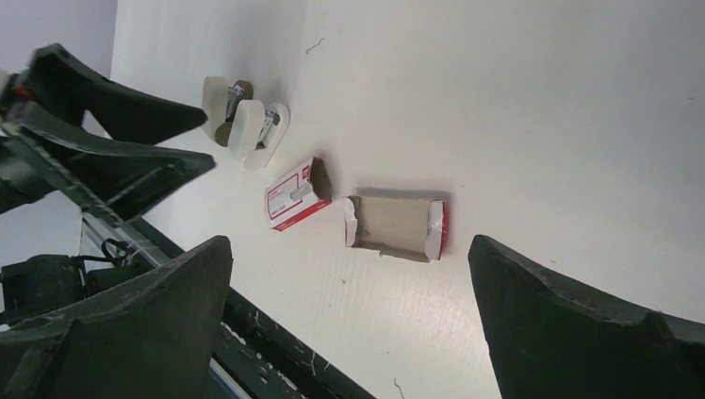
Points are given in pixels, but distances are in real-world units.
Measure how far point [415, 60] and point [297, 296] are from each other.
0.212 metres.
Measure how far point [152, 307] and the stapler at [246, 125] are from each other.
0.284 metres.
Measure how far point [419, 131] and point [669, 16] are from each other.
0.137 metres.
Measure how far point [172, 62] and point [82, 120] are from each other.
0.233 metres.
Which one is closer up, the stapler at [246, 125] or point [669, 16]?
Point [669, 16].
